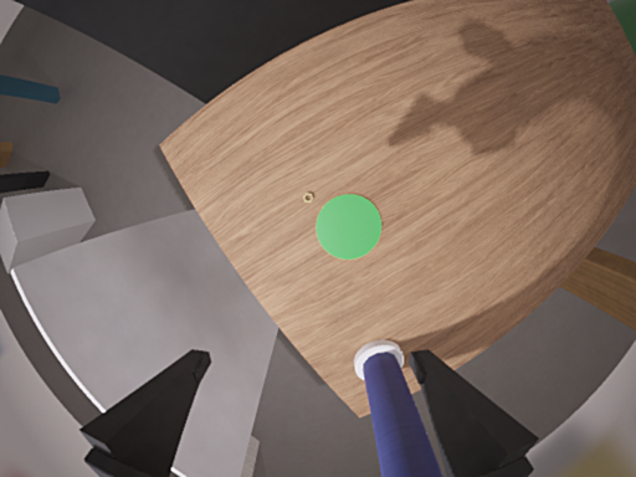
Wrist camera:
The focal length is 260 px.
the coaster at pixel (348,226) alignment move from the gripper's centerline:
4.9 cm right, 1.3 cm up
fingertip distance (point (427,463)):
23.1 cm
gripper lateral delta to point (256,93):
8.8 cm left
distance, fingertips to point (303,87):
35.9 cm
